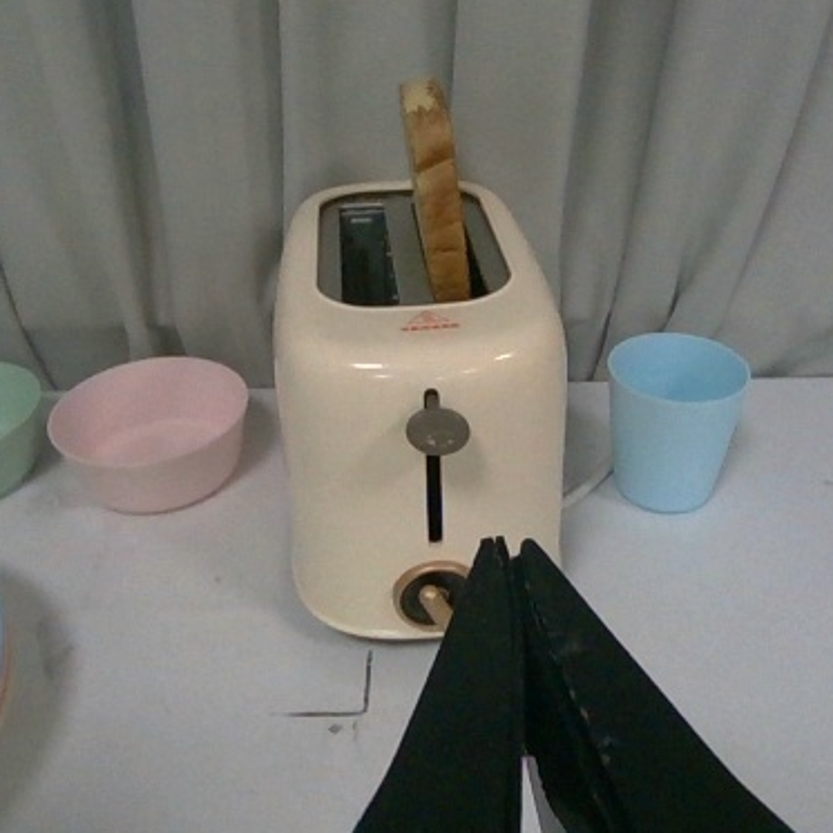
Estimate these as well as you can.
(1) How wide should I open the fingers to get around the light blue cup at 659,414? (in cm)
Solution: 6.6 centimetres or so.
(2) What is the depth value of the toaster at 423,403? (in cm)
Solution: The camera is 35.1 centimetres from the toaster at 423,403.
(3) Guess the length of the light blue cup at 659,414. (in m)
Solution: It's 0.101 metres long.
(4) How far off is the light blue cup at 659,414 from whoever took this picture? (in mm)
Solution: 467 millimetres or so.
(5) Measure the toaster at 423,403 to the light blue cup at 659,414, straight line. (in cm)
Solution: 17.2 centimetres or so.
